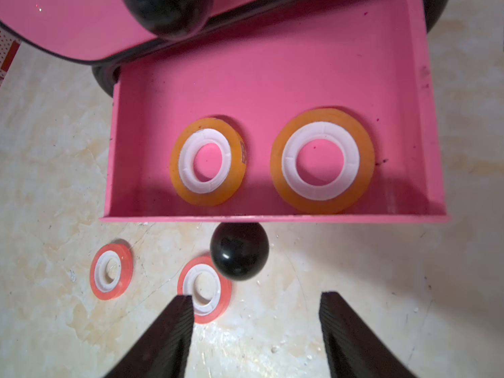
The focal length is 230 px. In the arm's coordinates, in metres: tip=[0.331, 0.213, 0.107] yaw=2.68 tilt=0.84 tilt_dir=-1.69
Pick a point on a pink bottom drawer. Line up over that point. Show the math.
Pink bottom drawer: at (340, 52)
Going straight down, the gripper lands at: (296, 289)
Gap right in the picture ≈ 0.045 m
Gap up in the picture ≈ 0.124 m
Picture right, in the arm's axes = (cos(yaw), sin(yaw)) = (cos(2.68), sin(2.68)) = (-0.895, 0.445)
Picture up, in the arm's axes = (-sin(yaw), cos(yaw)) = (-0.445, -0.895)
Move = gap right × picture right + gap up × picture up = 0.045 × (-0.895, 0.445) + 0.124 × (-0.445, -0.895) = (-0.095, -0.091) m
Goal = tip + move = (0.331, 0.213) + (-0.095, -0.091) = (0.236, 0.122) m
Length of the move = √((-0.095)² + (-0.091)²) = 0.132 m
Lined up before moving (within 0.02 m)? 0.132 ≥ 0.02, so no
